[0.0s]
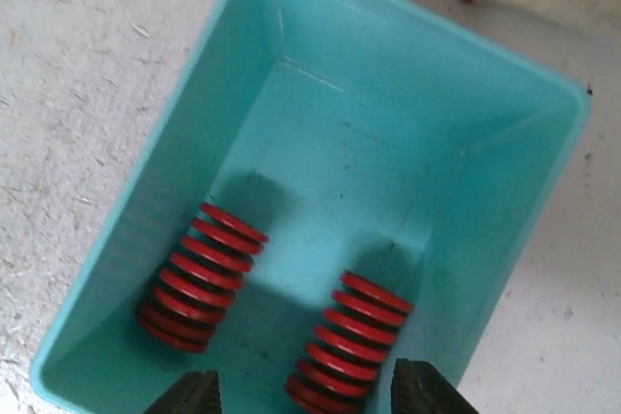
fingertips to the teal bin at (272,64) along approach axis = 14 cm
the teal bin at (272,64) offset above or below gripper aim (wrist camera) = up by 4 cm
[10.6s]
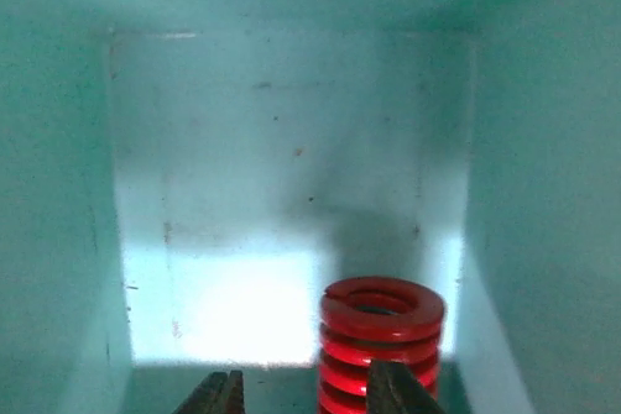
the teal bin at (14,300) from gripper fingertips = 5 cm
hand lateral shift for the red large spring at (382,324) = right by 2 cm
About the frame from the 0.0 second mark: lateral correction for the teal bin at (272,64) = left
